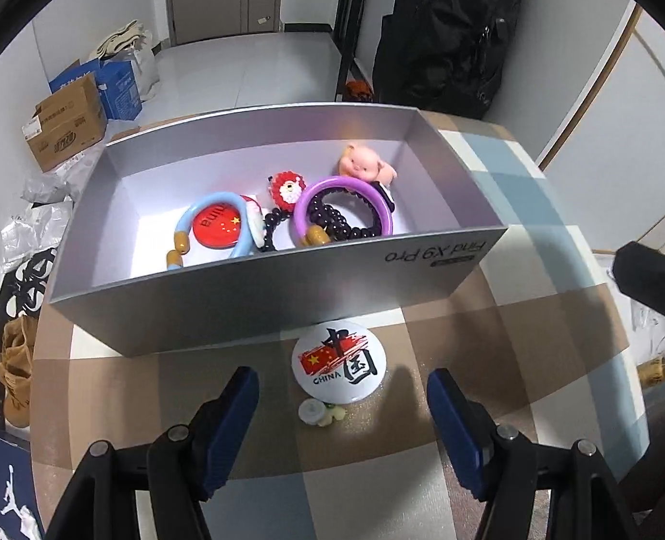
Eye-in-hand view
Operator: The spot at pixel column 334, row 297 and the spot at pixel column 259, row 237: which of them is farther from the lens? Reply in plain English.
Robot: Looks like the spot at pixel column 259, row 237.
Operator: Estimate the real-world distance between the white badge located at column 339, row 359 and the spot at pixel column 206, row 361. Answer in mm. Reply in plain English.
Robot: roughly 63 millimetres
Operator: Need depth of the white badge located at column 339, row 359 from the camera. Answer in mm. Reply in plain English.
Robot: 126 millimetres or so.
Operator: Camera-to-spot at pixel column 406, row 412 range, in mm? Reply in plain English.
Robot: 122 millimetres, roughly.
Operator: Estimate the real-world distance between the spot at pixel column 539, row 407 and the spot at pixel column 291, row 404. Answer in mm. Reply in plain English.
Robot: Around 138 millimetres, point to point.
